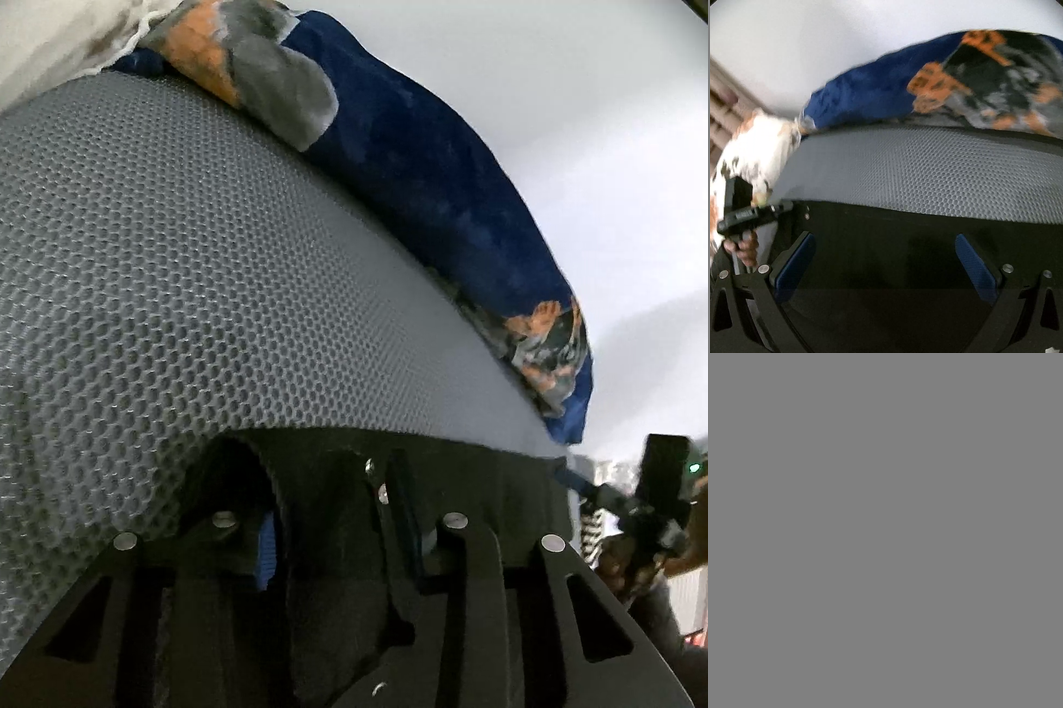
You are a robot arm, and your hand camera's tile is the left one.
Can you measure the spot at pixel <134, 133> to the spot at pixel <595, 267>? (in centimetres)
It's about 51.2 cm.
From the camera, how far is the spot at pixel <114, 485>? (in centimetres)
It's roughly 7.9 cm from the lens.
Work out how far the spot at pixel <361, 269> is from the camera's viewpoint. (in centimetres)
That's 21.9 cm.
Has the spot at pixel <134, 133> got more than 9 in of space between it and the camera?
nope
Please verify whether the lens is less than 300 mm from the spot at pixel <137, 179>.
yep
